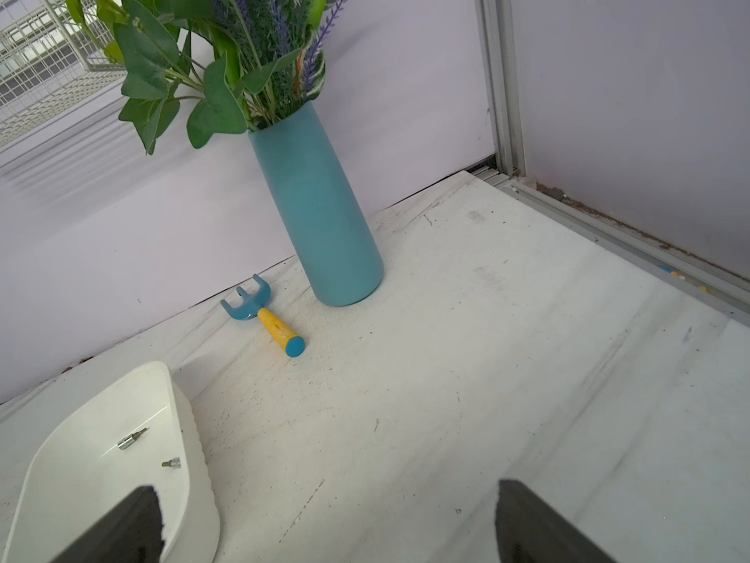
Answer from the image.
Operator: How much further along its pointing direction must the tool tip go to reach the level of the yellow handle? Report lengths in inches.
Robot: 11.1 in
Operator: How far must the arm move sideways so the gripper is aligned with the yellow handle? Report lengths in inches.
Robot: left: 1.7 in
